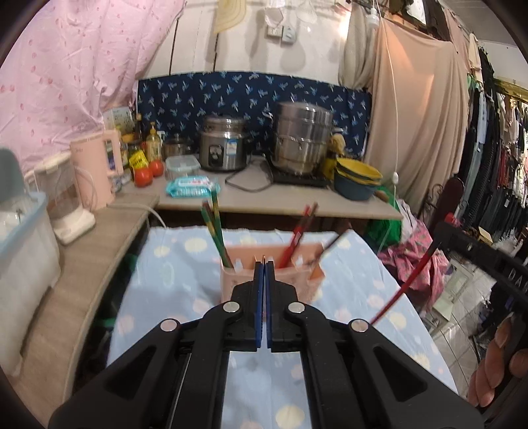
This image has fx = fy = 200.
Question: Tell me which of the pink perforated utensil basket at [231, 277] and the counter at [297, 201] is more distant from the lens.
Answer: The counter is further.

Question: Which has more distance from the camera: the steel pot at [304, 142] or the spotted blue tablecloth at [172, 264]?
Answer: The steel pot, it's more distant.

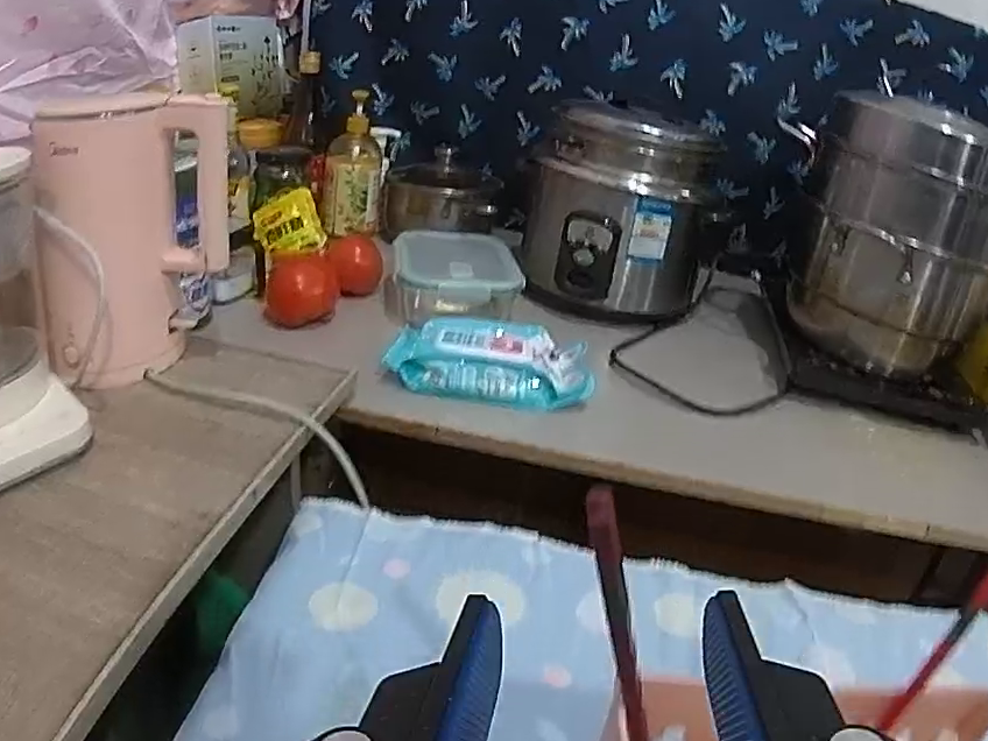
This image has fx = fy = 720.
Question: Tell me which of the rice cooker at [622, 217] and the grey counter at [715, 438] is more distant from the lens.
Answer: The rice cooker is further.

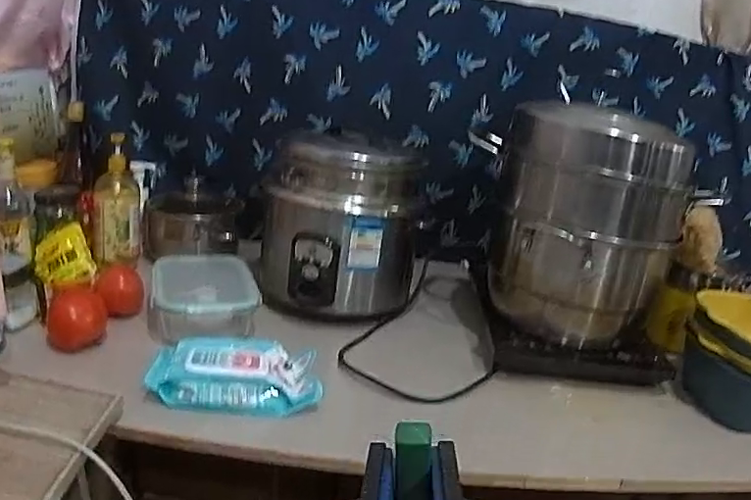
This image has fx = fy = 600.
Question: Tell me which of the counter at [508, 428] and the rice cooker at [335, 224] is more distant from the lens.
Answer: The rice cooker is further.

